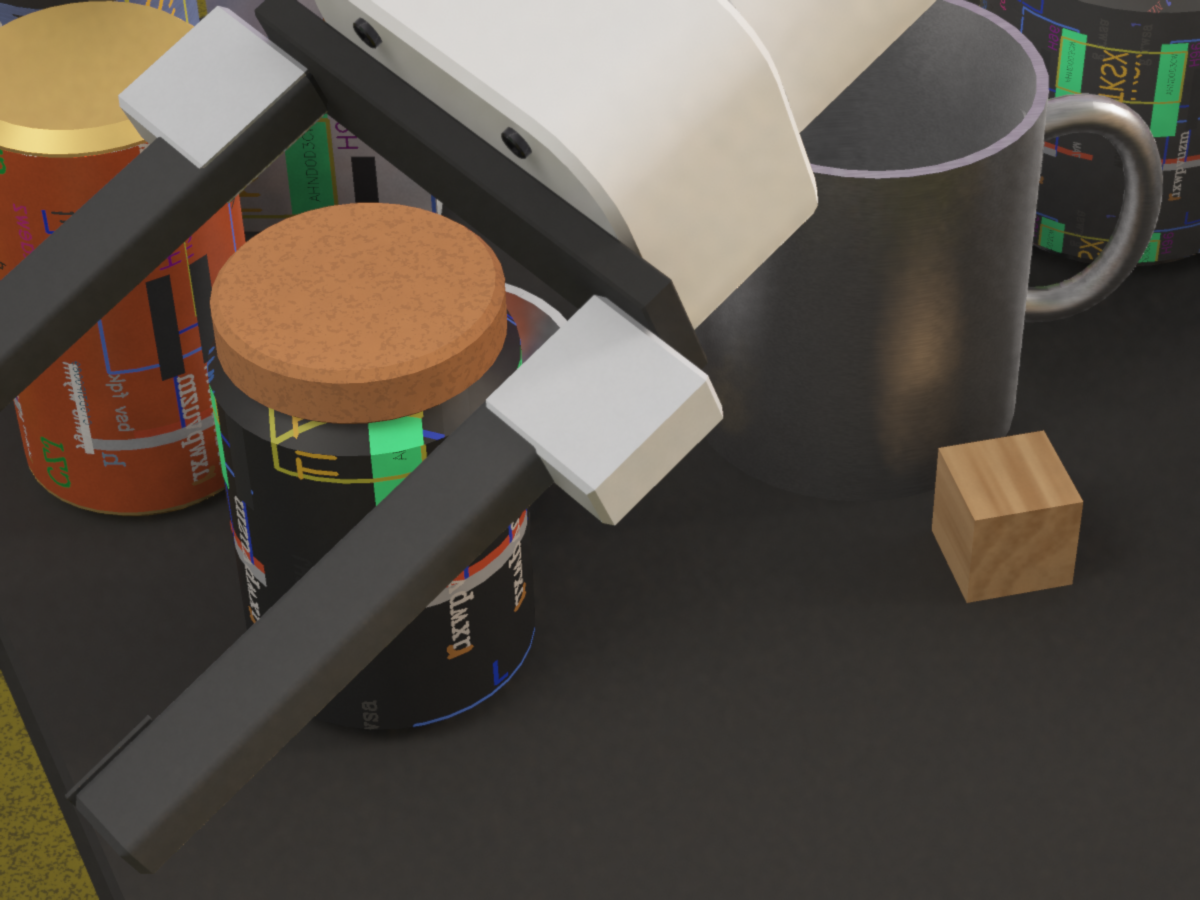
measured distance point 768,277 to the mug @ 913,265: 0.04 m
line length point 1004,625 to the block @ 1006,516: 0.03 m
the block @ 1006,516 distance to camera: 0.64 m
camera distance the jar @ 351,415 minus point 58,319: 0.17 m
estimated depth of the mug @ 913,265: 0.64 m
